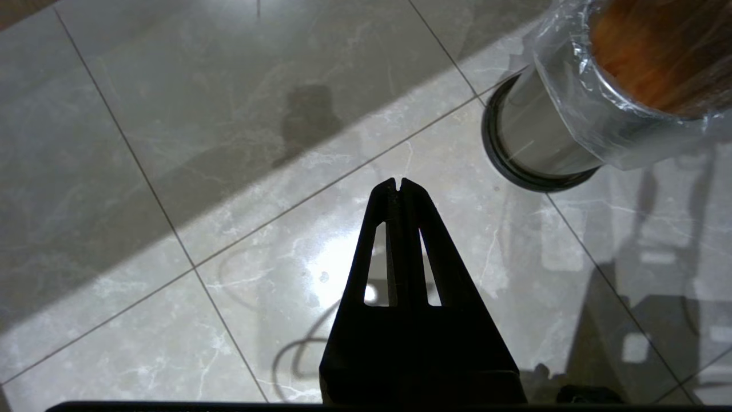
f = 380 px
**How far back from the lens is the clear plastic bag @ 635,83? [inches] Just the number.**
21.0

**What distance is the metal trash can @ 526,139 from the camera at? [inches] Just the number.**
23.4

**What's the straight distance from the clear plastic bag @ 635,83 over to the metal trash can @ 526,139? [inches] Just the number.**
6.3

